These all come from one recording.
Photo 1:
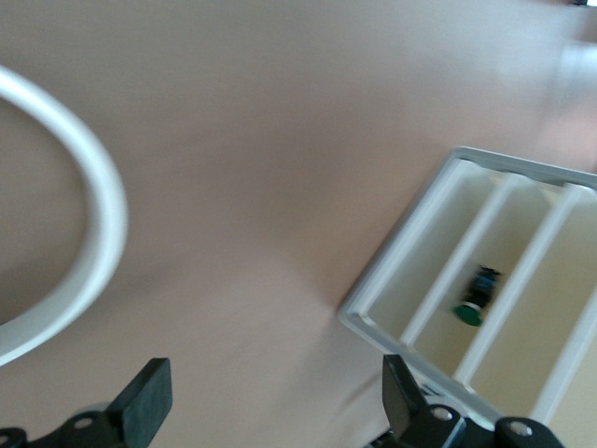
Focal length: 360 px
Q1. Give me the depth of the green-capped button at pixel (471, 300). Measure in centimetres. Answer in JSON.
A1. {"answer_cm": 47.7}

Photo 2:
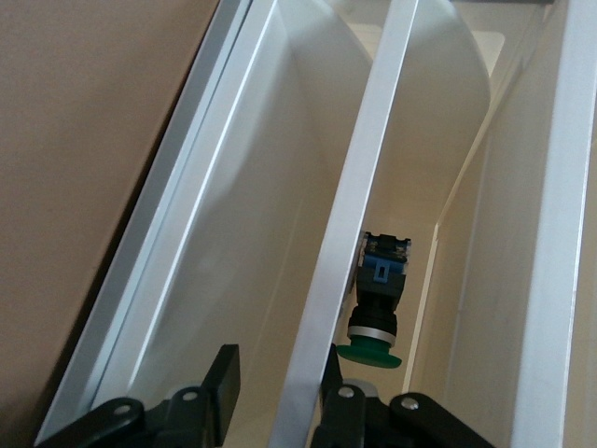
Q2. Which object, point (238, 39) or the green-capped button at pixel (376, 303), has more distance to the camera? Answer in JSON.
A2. {"answer": "green-capped button at pixel (376, 303)"}

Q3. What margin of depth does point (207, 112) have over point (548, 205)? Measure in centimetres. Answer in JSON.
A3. {"answer_cm": 4.0}

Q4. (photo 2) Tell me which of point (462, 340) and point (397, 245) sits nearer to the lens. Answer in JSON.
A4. {"answer": "point (462, 340)"}

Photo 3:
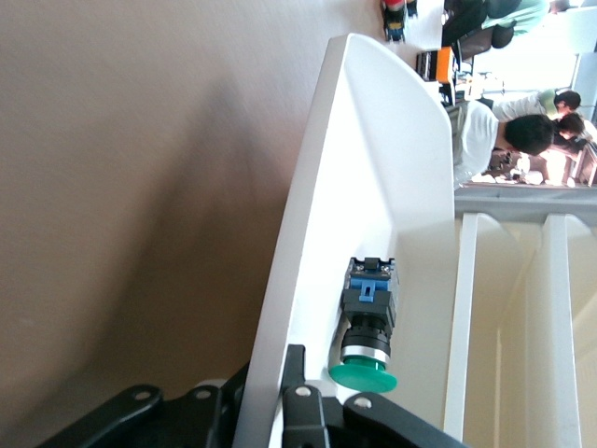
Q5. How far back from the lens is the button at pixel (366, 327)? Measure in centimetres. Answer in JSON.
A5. {"answer_cm": 23.9}

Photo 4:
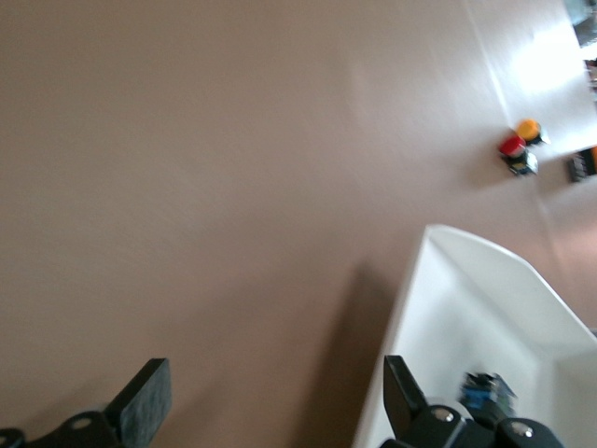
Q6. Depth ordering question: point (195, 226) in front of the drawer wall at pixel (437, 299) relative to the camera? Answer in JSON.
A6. {"answer": true}

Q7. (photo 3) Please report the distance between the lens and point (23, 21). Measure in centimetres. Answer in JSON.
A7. {"answer_cm": 13.1}

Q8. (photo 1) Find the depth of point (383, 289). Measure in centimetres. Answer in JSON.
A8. {"answer_cm": 45.2}

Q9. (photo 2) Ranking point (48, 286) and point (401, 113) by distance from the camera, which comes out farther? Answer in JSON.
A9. {"answer": "point (401, 113)"}

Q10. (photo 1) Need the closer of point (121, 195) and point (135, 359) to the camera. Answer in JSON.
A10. {"answer": "point (121, 195)"}

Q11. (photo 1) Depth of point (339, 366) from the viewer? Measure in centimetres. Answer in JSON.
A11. {"answer_cm": 51.5}

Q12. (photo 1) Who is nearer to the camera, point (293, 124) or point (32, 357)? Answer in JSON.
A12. {"answer": "point (32, 357)"}

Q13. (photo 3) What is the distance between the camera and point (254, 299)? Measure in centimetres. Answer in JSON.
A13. {"answer_cm": 29.2}

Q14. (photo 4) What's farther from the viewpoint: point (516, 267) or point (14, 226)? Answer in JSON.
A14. {"answer": "point (516, 267)"}

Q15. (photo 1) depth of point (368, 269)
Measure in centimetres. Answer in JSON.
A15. {"answer_cm": 45.2}

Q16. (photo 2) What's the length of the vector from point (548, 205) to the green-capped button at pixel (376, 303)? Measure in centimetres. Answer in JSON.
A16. {"answer_cm": 12.2}

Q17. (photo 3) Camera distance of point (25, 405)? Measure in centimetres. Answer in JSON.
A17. {"answer_cm": 14.3}

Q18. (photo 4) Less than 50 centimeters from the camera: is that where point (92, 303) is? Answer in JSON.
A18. {"answer": true}

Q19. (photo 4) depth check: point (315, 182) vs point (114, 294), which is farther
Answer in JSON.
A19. {"answer": "point (315, 182)"}

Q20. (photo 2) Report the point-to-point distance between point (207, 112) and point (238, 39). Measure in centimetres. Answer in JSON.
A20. {"answer_cm": 4.0}

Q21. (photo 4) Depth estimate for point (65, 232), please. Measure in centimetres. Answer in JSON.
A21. {"answer_cm": 22.4}

